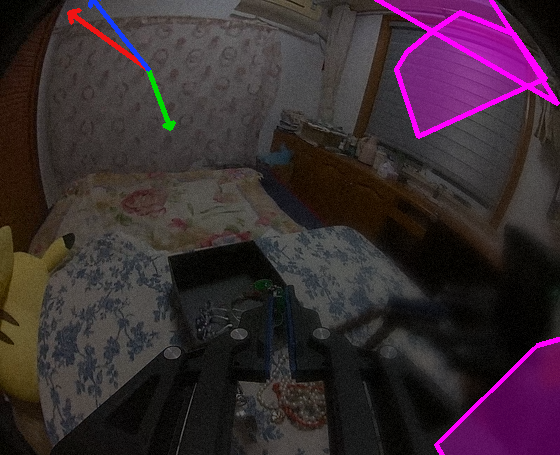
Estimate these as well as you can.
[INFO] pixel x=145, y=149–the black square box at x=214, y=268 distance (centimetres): 189
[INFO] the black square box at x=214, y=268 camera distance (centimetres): 30
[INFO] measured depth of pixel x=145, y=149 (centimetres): 155
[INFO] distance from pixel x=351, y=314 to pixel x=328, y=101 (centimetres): 217
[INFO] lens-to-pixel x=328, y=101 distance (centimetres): 183
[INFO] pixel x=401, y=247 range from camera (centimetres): 155
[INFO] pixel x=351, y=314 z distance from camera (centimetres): 31
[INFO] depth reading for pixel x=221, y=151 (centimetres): 199
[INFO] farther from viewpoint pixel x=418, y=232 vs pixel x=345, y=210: pixel x=345, y=210
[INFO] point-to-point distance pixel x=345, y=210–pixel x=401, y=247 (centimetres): 57
